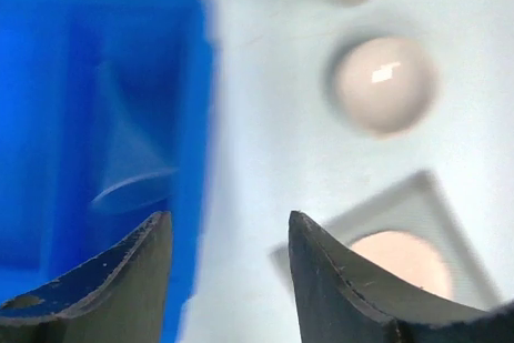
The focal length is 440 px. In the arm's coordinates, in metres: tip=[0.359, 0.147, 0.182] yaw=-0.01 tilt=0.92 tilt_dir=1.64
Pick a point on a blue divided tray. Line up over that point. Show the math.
Blue divided tray: at (41, 109)
Where the gripper would land: (254, 202)
Offset right in the picture ≈ -0.155 m
Offset up in the picture ≈ 0.067 m
Picture right, in the arm's axes = (cos(yaw), sin(yaw)) = (cos(-0.01), sin(-0.01)) = (1.000, -0.010)
Picture up, in the arm's axes = (-sin(yaw), cos(yaw)) = (0.010, 1.000)
Move = offset right × picture right + offset up × picture up = -0.155 × (1.000, -0.010) + 0.067 × (0.010, 1.000) = (-0.154, 0.069) m
New position = tip + move = (0.359, 0.147) + (-0.154, 0.069) = (0.205, 0.216) m
Length of the move = √((-0.154)² + 0.069²) = 0.169 m
Lined up to begin with (within 0.02 m)? 0.169 ≥ 0.02, so no
